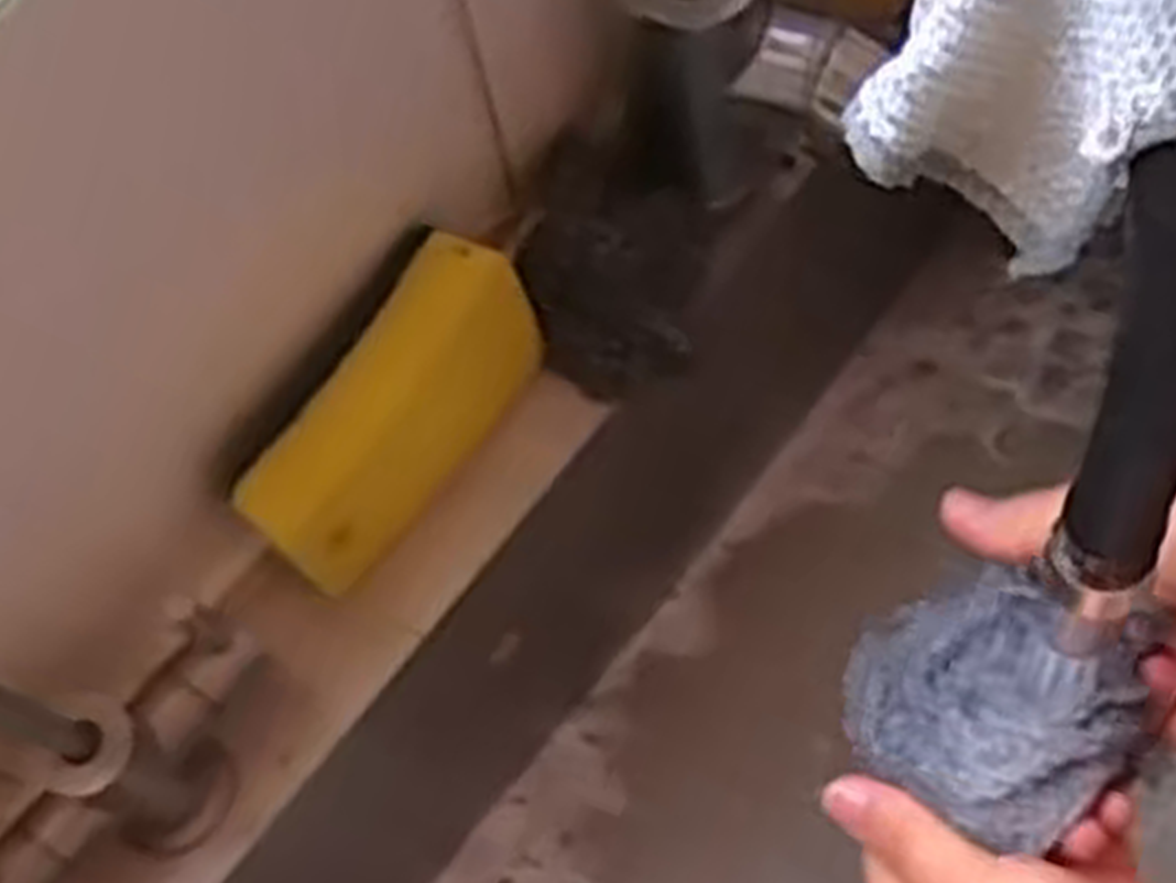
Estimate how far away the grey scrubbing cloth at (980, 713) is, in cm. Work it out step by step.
Edges: (842, 713), (1155, 713)
Actual size: about 8.7 cm
Size in the image = 1155 - 842 = 313 px
Focal length: about 1670 px
Distance from the camera = focal length * actual size / size in the image = 1670 * 8.7 / 313 = 46.4 cm
